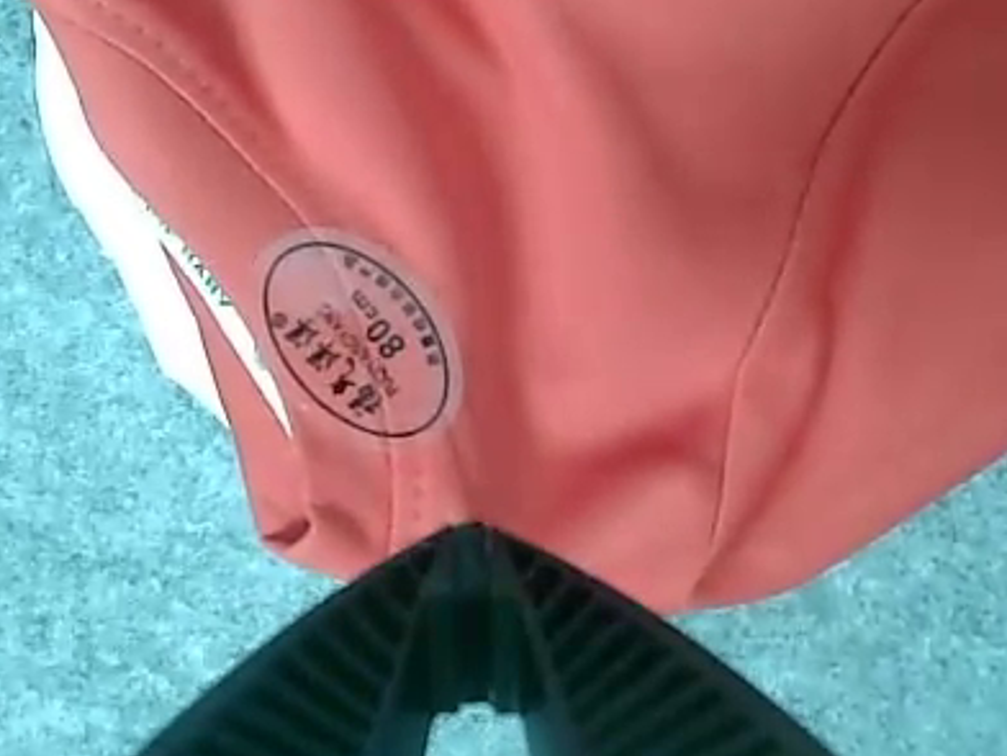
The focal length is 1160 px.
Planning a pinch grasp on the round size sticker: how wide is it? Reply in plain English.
I'd say 2.2 cm.
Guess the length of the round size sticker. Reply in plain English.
About 3.5 cm.
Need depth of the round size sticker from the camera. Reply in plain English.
The camera is 17.3 cm from the round size sticker.
